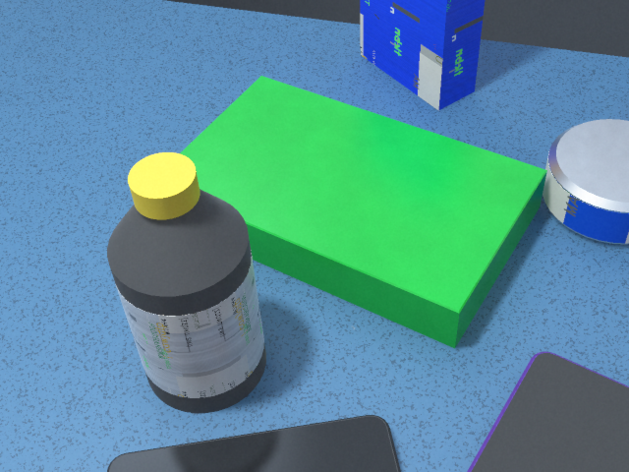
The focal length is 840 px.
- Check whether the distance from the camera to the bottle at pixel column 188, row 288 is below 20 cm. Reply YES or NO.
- NO.
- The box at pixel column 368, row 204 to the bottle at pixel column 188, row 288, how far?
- Approx. 16.1 cm.
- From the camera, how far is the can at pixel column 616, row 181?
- Approx. 50.4 cm.
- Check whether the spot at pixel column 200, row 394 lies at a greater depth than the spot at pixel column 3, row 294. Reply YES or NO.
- NO.
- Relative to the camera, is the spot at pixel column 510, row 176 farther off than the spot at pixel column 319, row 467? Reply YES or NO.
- YES.
